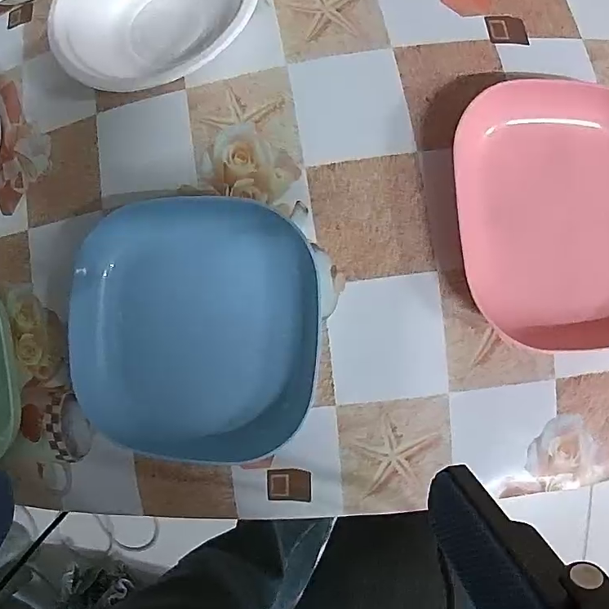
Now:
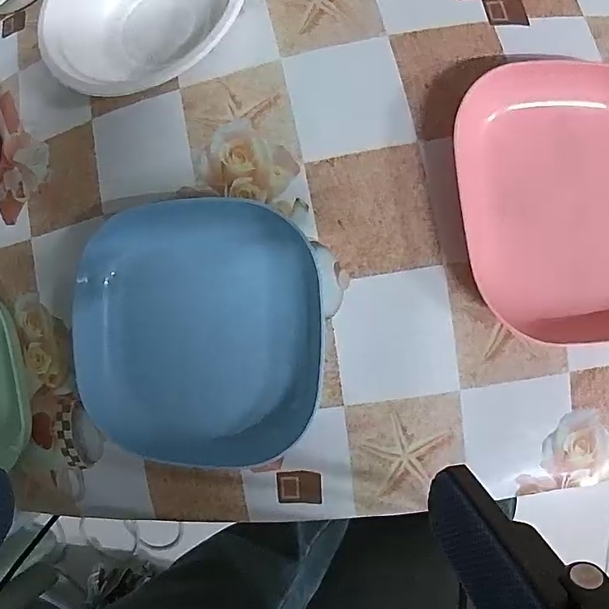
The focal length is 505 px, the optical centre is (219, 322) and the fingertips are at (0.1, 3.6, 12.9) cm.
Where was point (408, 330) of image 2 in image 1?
[400, 333]
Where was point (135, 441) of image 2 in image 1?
[126, 435]
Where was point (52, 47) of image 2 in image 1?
[61, 39]
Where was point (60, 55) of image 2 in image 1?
[68, 48]
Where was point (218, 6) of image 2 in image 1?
[229, 9]
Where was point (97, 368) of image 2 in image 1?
[91, 362]
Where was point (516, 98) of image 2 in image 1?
[514, 114]
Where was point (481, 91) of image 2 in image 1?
[480, 105]
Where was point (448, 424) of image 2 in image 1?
[436, 426]
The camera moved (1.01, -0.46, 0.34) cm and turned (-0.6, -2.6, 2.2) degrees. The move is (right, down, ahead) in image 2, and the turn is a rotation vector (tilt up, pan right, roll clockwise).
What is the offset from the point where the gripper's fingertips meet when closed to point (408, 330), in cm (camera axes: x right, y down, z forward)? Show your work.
Same point in image 1: (400, 333)
Lens distortion: small
Without the rotation = (400, 333) rotated by (0.6, 2.6, -2.2) degrees = (426, 320)
Disparity in x = 426 - 408 = 18 px
Pixels from centre = 426 - 219 = 207 px
Depth = (focal length * move right - pixels from centre * move ahead) / disparity = (505 * 1.01 - 207 * 0.34) / 18 = (510.05 - 70.38) / 18 = 439.67 / 18 = 24.4 cm
Right of the camera ≈ 9.6 cm
Down from the camera ≈ 0.4 cm
From the fingertips = (right, down, depth) - fingertips = (9.6, 0.4, 24.4) - (0.1, 3.6, 12.9) = (9.5, -3.2, 11.5) cm
Would closing now pinch that exact spot? no
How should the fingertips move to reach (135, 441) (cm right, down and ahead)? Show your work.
Same point in image 1: (126, 435)
Lens distortion: small
Without the rotation = (126, 435) rotated by (0.6, 2.6, -2.2) degrees = (154, 432)
Disparity in x = 154 - 135 = 19 px
Pixels from centre = 154 - 219 = -65 px
Depth = (focal length * move right - pixels from centre * move ahead) / disparity = (505 * 1.01 - (-65) * 0.34) / 19 = (510.05 - (-22.1)) / 19 = 532.15 / 19 = 28.0 cm
Right of the camera ≈ -4.8 cm
Down from the camera ≈ 6.8 cm
From the fingertips = (right, down, depth) - fingertips = (-4.8, 6.8, 28.0) - (0.1, 3.6, 12.9) = (-4.9, 3.2, 15.1) cm
Would closing now pinch that exact spot? no
